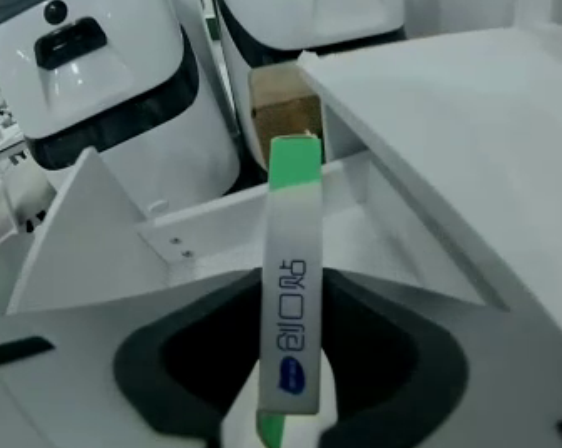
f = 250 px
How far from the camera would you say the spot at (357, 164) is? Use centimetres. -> It's about 29.2 centimetres away.
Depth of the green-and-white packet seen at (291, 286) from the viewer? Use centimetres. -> Roughly 10.6 centimetres.
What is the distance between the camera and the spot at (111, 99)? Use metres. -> 0.496 metres.
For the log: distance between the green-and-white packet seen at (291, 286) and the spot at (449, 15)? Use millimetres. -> Close to 902 millimetres.
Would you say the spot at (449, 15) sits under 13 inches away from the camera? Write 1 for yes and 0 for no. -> 0
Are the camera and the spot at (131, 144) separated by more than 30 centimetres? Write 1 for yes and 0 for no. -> 1
